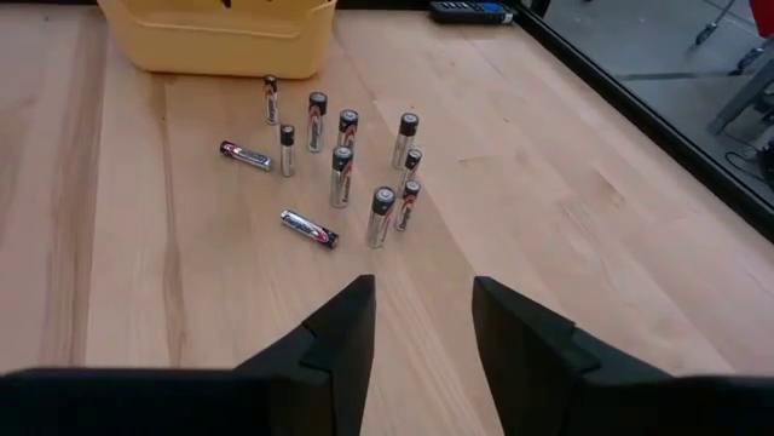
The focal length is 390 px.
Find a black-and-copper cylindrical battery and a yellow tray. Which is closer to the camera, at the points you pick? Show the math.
Black-and-copper cylindrical battery: pixel (342, 153), depth ≈ 26.1 cm
Yellow tray: pixel (261, 36), depth ≈ 33.2 cm
Compare the depths: 26.1 < 33.2
Answer: black-and-copper cylindrical battery
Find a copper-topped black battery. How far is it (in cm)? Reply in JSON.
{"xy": [347, 116], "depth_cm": 29.0}
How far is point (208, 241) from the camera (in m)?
0.255
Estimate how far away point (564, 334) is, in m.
0.071
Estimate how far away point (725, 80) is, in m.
2.776
